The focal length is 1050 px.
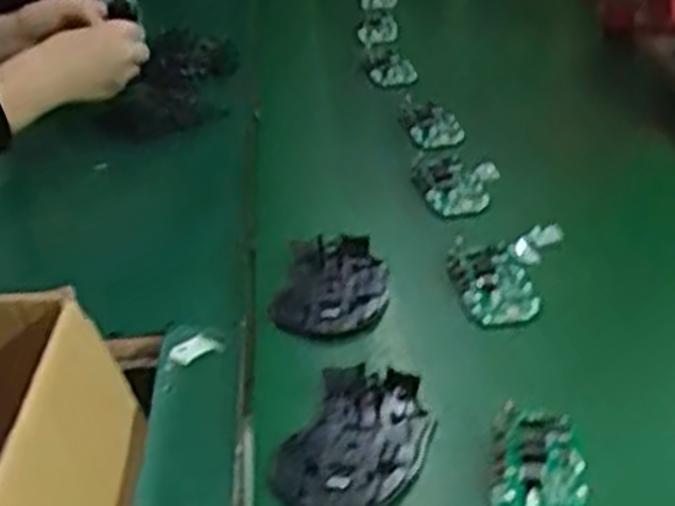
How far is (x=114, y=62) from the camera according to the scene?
0.777 meters

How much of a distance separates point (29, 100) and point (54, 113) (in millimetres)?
24

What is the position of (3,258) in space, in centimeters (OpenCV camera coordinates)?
(-26.7, 0.4, 82.6)

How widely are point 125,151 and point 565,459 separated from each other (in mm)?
463

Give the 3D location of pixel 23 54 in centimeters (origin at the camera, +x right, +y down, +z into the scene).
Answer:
(-22.3, -14.2, 73.7)

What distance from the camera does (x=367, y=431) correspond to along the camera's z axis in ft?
1.825

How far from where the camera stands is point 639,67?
103.2 cm

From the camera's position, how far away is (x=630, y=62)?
3.412 ft

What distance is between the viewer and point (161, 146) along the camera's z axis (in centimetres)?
86.0

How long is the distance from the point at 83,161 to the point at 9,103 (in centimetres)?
9.5

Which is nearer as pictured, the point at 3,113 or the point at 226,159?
the point at 3,113

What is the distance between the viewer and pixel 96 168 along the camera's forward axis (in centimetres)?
82.7

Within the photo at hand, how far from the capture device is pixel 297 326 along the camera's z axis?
64.0 cm

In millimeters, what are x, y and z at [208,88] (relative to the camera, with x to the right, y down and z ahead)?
(-108, -138, 877)

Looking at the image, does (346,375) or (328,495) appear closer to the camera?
(328,495)

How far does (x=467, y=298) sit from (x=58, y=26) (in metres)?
0.358

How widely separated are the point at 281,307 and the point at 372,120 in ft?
1.040

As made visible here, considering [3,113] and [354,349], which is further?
[3,113]

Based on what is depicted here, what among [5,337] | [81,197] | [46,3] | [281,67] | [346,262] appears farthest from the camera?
[281,67]

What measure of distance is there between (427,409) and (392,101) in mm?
410

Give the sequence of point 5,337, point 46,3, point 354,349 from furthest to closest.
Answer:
point 46,3 → point 354,349 → point 5,337

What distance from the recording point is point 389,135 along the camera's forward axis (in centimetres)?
89.7

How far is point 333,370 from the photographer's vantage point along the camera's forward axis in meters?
0.594
